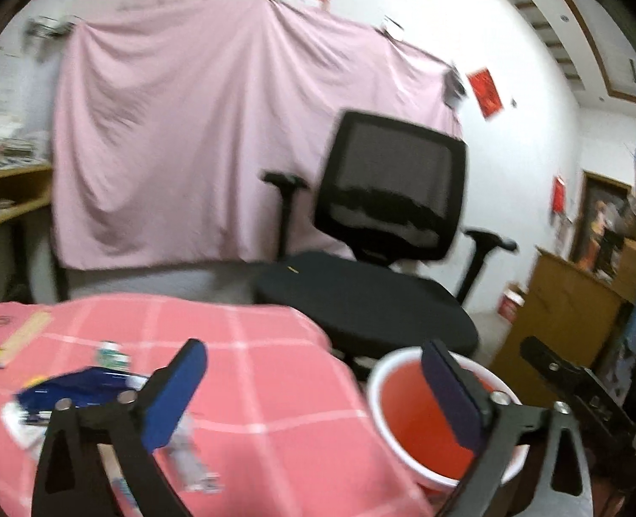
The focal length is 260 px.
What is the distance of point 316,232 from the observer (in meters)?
1.066

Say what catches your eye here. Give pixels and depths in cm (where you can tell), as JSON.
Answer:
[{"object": "crumpled blue wrapper", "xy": [77, 387]}, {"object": "counter", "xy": [268, 389], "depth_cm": 22.9}, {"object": "black office chair", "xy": [391, 193], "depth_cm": 78.0}, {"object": "ruler", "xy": [26, 334]}, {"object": "small green-and-white packet", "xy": [113, 357], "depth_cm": 18.4}]

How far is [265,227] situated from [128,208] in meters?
0.552

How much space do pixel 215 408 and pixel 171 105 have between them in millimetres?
986

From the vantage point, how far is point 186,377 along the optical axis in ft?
0.271

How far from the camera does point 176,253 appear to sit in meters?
0.920

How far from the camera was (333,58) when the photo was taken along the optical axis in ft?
2.847

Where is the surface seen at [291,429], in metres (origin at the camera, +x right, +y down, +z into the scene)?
(-0.022, 0.149, 0.192)

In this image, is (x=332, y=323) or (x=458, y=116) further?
(x=458, y=116)

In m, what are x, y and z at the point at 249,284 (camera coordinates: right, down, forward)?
(-0.291, 0.111, 1.078)

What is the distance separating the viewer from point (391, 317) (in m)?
0.506

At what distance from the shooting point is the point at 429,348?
9.8cm

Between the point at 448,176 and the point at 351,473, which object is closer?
the point at 351,473

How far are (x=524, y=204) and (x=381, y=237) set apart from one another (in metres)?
1.823

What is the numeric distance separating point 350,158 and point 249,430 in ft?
2.537

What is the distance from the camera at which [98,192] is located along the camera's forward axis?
694mm

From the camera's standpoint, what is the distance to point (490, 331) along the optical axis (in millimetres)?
1610

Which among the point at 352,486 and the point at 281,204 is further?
the point at 281,204
